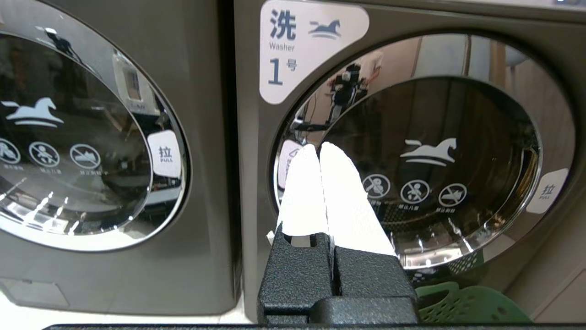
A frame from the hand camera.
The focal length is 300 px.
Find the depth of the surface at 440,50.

Relative to the camera, the surface at 440,50 sits at a depth of 41.8 centimetres.

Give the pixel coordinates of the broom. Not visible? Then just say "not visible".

not visible

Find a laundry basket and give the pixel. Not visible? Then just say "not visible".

463,307

